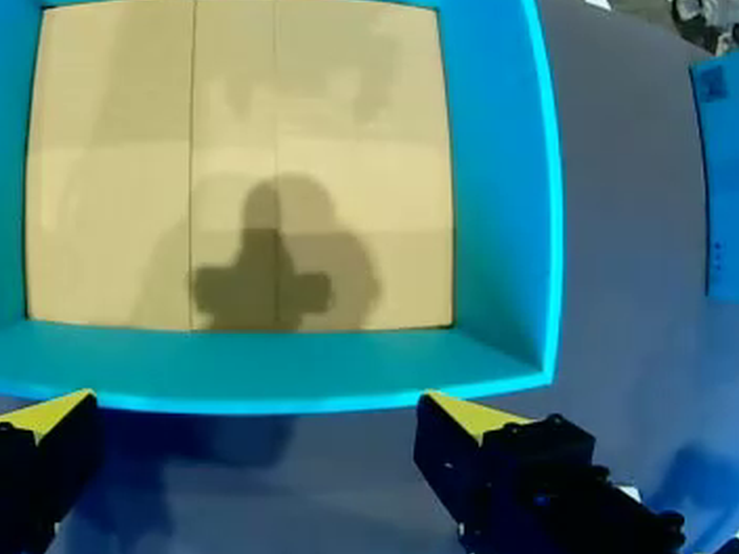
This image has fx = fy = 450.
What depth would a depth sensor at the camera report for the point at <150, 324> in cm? 31.4
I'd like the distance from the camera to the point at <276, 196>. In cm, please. 32.8
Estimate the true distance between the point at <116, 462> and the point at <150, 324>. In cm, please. 13.9
